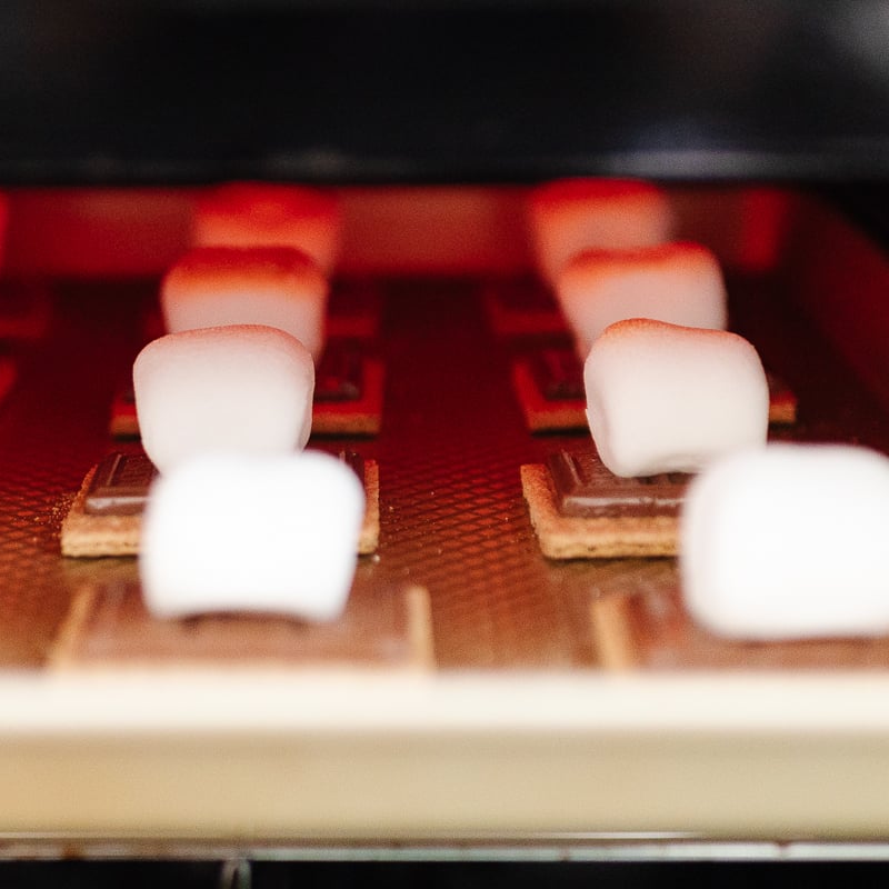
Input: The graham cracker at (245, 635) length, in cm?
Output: Roughly 6.0 centimetres.
